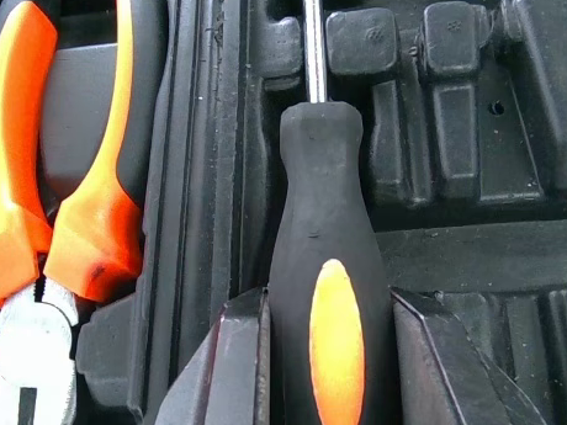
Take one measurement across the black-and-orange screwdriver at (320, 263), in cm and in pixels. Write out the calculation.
True span ≈ 1.9 cm
Opposite edges: (272, 264), (382, 263)
Span in pixels = sqrt((382 - 272)^2 + (264 - 263)^2) = 110 px
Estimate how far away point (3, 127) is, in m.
0.125
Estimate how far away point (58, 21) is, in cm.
14.8
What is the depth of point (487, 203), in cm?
11.1
